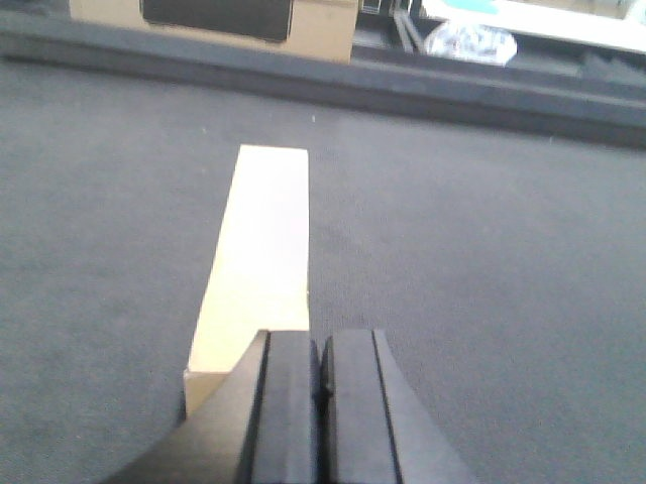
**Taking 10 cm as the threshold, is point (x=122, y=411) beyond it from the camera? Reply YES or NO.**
YES

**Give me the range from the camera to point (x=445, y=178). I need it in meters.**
Relative to the camera, point (x=445, y=178) sits at a depth of 0.734 m.

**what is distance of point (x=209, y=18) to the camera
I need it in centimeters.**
Relative to the camera, point (x=209, y=18) sits at a depth of 84.2 cm.

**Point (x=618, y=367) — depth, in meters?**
The depth of point (x=618, y=367) is 0.471 m.

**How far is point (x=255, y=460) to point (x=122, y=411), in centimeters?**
From point (x=255, y=460) to point (x=122, y=411) it is 31.6 cm.

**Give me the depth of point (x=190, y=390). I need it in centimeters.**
The camera sees point (x=190, y=390) at a depth of 22.3 cm.

